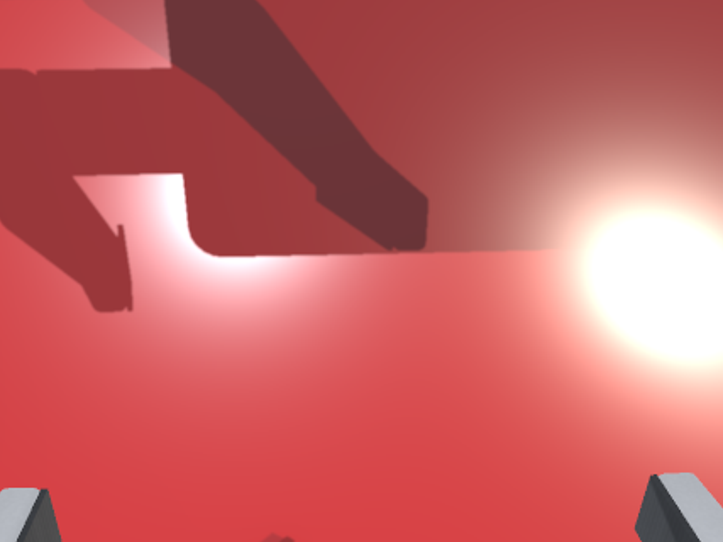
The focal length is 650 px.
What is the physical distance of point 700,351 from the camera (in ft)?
0.611

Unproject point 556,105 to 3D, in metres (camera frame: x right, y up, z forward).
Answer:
(0.044, 0.038, 0.151)

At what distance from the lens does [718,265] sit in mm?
174

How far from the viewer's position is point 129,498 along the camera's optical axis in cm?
19.2

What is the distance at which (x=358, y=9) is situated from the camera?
5.41 inches

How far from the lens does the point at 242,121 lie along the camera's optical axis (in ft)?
0.477

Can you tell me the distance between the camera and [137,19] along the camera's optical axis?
0.134 metres

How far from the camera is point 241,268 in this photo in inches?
6.37

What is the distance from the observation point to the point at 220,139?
0.147 m

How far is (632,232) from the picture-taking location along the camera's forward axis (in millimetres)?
168
